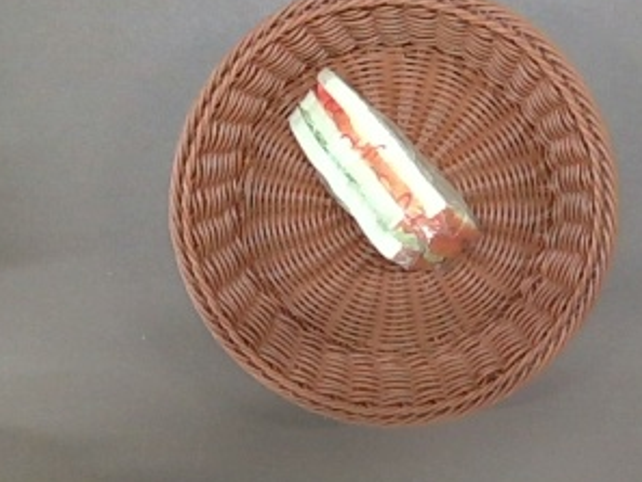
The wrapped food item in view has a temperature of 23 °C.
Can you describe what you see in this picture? A wrapped item that looks like a sandwich lies in a round, reddish-brown woven basket on a plain grey surface.
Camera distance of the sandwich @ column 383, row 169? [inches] 19.5 inches
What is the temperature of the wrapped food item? 23 °C
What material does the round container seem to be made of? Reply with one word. Wicker
